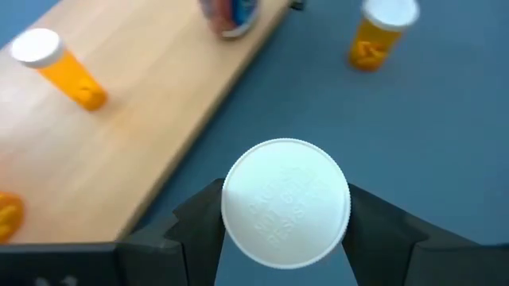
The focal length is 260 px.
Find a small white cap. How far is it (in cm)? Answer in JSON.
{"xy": [285, 201], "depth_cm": 8.4}
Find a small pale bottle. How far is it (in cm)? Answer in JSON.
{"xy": [40, 51], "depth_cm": 16.3}
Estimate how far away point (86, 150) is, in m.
0.199
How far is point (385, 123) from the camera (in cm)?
29.4
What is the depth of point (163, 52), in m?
0.241
